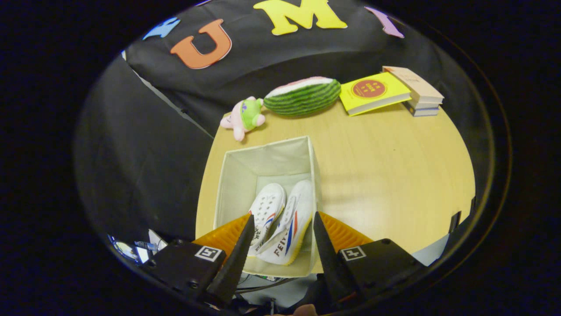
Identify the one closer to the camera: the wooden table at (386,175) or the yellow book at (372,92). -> the wooden table
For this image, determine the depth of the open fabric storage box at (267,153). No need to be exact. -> roughly 30 centimetres
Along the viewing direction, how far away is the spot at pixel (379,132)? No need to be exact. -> roughly 38 centimetres
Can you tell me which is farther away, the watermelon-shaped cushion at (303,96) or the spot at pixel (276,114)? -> the spot at pixel (276,114)
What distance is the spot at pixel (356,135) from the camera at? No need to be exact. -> roughly 40 centimetres
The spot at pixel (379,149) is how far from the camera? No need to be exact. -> roughly 35 centimetres
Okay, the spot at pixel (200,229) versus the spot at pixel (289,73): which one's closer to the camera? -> the spot at pixel (200,229)
